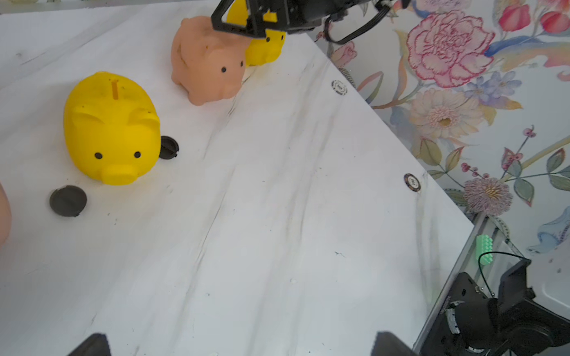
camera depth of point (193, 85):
39.2 cm
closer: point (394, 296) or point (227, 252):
point (227, 252)
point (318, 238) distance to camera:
42.9 cm
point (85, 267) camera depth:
25.6 cm
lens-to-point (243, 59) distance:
41.5 cm
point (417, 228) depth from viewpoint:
55.5 cm
